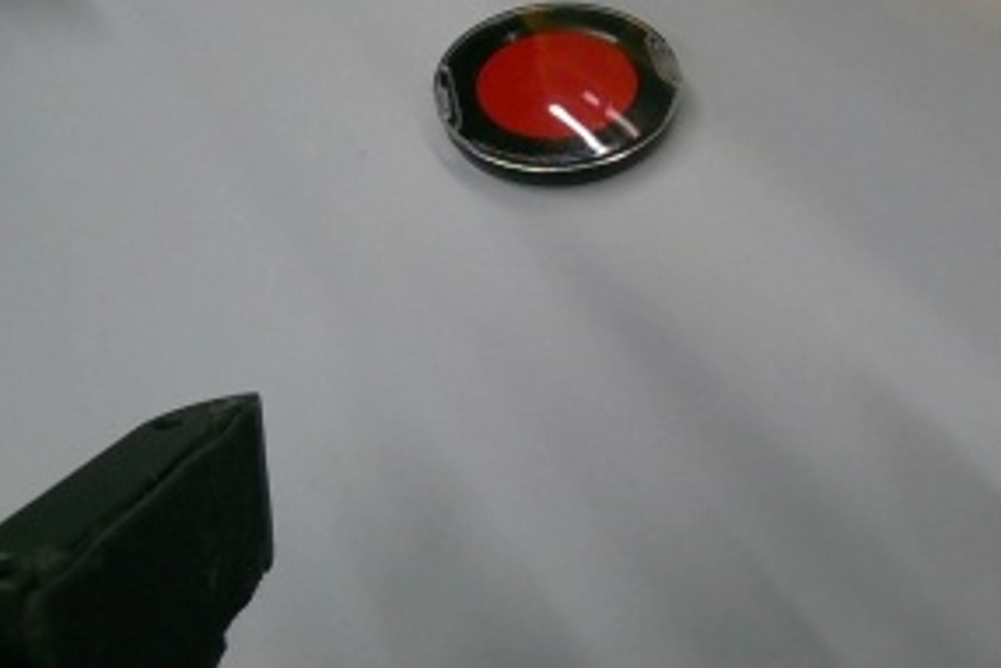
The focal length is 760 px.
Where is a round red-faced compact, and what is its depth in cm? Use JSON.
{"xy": [554, 78], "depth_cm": 19.1}
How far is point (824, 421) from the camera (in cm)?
14.6
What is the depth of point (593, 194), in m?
0.18
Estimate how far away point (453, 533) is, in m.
0.14
